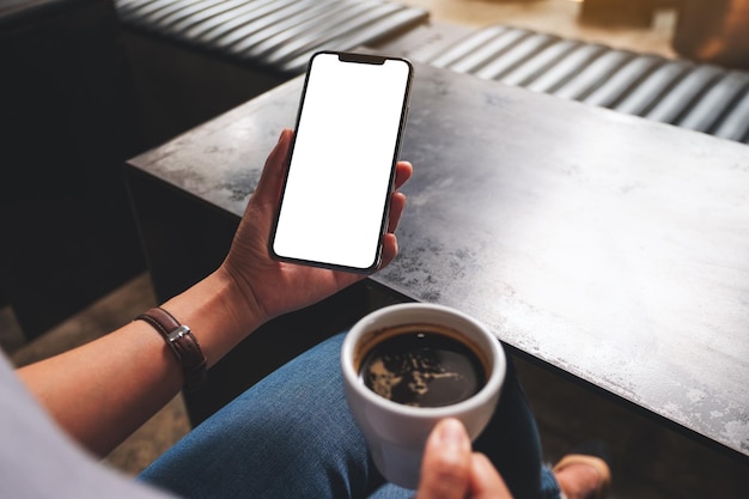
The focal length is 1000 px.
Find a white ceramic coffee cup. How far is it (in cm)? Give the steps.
Position in the image: (403, 420)
Edge pixels: (377, 466), (456, 310)
Apparent size = sqrt((456 - 377)**2 + (466 - 310)**2) = 175 px
Actual size ~ 8.7 cm
Distance = focal length * actual size / apparent size = 1000 * 8.7 / 175 = 49.7 cm
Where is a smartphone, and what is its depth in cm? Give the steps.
Position in the image: (342, 162)
Edge pixels: (321, 265), (366, 54)
Apparent size = sqrt((366 - 321)**2 + (265 - 54)**2) = 216 px
Actual size ~ 14.7 cm
Distance = focal length * actual size / apparent size = 1000 * 14.7 / 216 = 68.1 cm
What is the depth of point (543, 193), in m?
0.735
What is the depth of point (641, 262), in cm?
66.9
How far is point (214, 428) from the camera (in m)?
0.665
